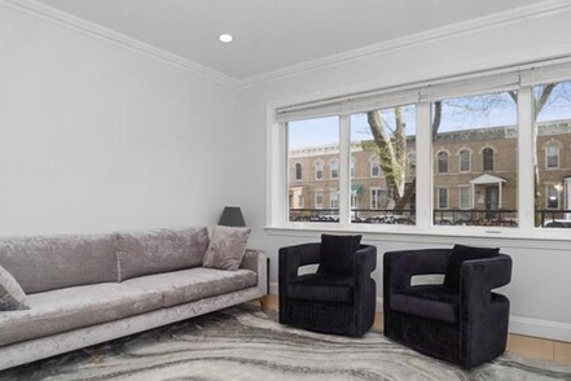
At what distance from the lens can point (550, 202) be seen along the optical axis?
3.17 m

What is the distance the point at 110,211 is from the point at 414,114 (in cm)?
317

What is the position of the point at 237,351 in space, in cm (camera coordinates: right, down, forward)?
(-35, 120, 276)

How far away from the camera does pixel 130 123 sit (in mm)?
3955

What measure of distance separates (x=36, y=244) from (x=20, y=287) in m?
0.49

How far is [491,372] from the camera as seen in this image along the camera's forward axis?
2.32 metres

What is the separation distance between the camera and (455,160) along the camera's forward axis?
3.70 metres

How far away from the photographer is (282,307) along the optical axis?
335 cm

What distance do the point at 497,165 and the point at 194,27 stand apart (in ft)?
10.0

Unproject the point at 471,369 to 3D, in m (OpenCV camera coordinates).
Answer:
(1.23, 1.18, 2.36)

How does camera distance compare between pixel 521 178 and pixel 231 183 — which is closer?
pixel 521 178

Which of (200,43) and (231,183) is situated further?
(231,183)

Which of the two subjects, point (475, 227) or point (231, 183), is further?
point (231, 183)

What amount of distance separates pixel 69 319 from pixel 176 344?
82 cm

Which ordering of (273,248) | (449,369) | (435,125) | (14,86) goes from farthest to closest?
(273,248), (435,125), (14,86), (449,369)

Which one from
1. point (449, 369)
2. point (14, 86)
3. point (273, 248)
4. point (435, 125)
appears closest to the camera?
point (449, 369)

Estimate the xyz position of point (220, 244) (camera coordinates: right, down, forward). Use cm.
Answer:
(-66, 56, 393)

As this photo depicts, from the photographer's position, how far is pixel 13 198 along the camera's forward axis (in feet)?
10.3

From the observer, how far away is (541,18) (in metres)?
3.15

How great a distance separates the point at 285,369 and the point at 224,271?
1478mm

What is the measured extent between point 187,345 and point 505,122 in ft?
11.0

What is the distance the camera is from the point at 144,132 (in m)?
4.07

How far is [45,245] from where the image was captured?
305 cm
